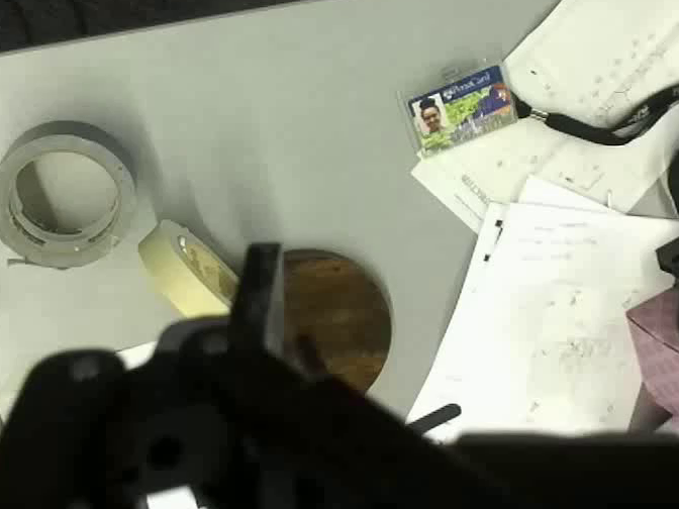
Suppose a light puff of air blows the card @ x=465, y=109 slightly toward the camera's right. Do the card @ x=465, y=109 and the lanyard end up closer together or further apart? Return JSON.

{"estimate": "closer together"}

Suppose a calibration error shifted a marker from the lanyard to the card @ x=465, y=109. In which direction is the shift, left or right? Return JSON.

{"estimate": "left"}

